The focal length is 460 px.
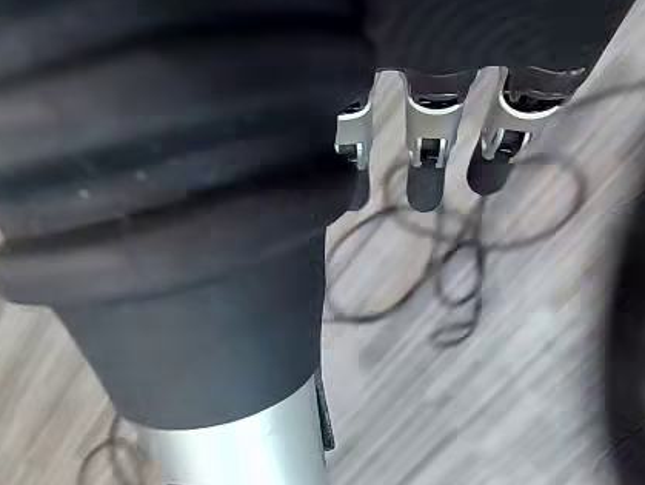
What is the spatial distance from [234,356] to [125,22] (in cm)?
4.4

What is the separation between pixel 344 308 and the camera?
67.5 cm

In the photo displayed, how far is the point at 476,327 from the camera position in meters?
0.584

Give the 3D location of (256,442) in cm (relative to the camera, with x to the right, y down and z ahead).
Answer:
(-1.2, 3.5, 7.9)

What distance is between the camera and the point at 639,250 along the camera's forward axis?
0.512m

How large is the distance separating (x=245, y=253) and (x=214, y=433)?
0.117 ft

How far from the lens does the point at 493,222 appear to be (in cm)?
59.0

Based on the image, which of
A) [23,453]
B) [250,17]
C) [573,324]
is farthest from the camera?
[23,453]

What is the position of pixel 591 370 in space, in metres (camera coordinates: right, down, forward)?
(0.316, 0.149, 0.517)

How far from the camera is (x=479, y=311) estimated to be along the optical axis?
58.5 centimetres

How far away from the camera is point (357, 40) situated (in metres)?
0.065

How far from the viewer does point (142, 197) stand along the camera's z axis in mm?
58

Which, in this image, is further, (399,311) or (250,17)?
(399,311)

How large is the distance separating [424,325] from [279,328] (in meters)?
0.572

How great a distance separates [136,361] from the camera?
7.1 centimetres

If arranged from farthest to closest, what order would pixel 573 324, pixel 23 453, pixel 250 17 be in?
1. pixel 23 453
2. pixel 573 324
3. pixel 250 17

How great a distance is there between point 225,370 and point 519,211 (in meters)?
0.572

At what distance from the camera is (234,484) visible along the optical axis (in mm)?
83

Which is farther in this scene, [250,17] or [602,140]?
[602,140]

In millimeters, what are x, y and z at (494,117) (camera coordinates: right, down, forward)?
(51, -36, 140)

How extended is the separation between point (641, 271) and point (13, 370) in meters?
1.184

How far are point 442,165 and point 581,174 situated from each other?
453 mm

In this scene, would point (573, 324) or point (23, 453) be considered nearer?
point (573, 324)
